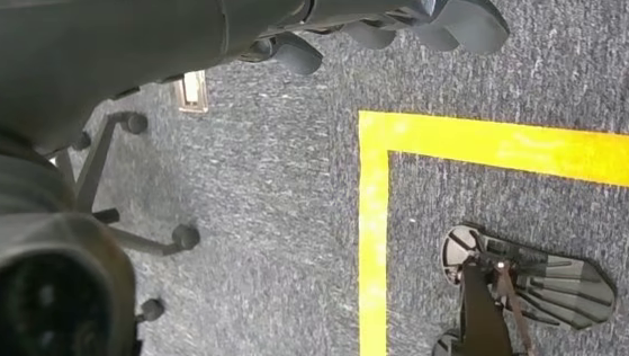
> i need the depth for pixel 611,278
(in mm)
540 millimetres
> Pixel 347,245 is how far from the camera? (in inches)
33.0 inches
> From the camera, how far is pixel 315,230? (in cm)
88.6 centimetres
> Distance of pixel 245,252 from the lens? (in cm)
104.7 centimetres
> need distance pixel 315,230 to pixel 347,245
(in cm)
7.4 centimetres
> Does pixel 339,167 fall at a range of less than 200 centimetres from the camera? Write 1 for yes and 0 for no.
1
